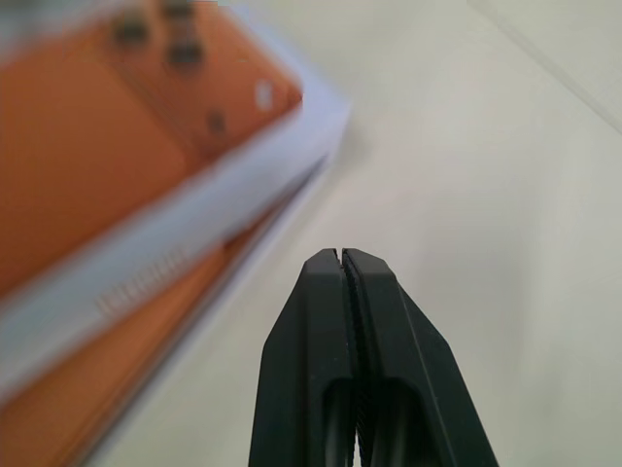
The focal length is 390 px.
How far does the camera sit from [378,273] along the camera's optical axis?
0.077m

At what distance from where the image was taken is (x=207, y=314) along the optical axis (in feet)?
0.536

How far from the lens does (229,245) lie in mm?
158

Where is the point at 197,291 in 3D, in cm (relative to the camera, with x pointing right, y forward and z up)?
(-4.3, 15.2, -2.3)

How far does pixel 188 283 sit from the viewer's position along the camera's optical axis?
0.150m

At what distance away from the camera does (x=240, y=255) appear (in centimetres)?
16.1

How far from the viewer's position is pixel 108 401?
136mm

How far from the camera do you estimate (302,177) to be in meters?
0.176

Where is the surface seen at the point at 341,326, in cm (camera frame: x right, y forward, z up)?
(0.6, 6.5, -1.6)

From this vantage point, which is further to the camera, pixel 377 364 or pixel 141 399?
pixel 141 399

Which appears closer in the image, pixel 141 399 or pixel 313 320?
pixel 313 320

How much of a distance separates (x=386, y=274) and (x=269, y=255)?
0.103 m

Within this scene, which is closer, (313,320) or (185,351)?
(313,320)

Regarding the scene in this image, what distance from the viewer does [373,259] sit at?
0.086 m

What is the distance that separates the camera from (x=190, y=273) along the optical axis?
15.0 centimetres

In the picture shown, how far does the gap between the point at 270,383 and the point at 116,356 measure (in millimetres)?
103

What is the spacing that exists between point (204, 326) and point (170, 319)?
0.76 inches

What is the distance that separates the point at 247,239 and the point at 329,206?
0.151 ft

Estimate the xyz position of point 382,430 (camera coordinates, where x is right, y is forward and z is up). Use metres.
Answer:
(0.012, 0.061, -0.032)

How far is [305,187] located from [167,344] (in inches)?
3.55

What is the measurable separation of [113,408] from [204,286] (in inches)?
2.12
